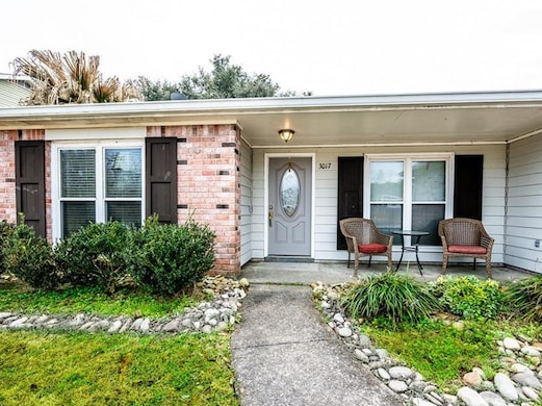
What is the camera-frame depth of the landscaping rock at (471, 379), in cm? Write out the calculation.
Edge pixels: (462, 380), (483, 380)
Physical size parallel to the image plane ≈ 14.4 cm
Apparent size = 483 − 462 = 21 px
Focal length ≈ 290 px
Distance from the camera = focal length × physical size / apparent size = 290 × 14.4 / 21 = 198.9 cm
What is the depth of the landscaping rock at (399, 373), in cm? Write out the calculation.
Edge pixels: (388, 372), (413, 372)
Physical size parallel to the image plane ≈ 17.9 cm
Apparent size = 413 − 388 = 25 px
Distance from the camera = focal length × physical size / apparent size = 290 × 17.9 / 25 = 207.6 cm
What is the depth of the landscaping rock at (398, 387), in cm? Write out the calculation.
Edge pixels: (387, 384), (407, 387)
Physical size parallel to the image plane ≈ 14.3 cm
Apparent size = √((407 − 387)² + (387 − 384)²) = 20 px
Distance from the camera = focal length × physical size / apparent size = 290 × 14.3 / 20 = 207.3 cm
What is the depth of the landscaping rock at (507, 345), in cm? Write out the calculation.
Edge pixels: (497, 340), (521, 347)
Physical size parallel to the image plane ≈ 20.8 cm
Apparent size = √((521 − 497)² + (347 − 340)²) = 25 px
Distance from the camera = focal length × physical size / apparent size = 290 × 20.8 / 25 = 241.3 cm
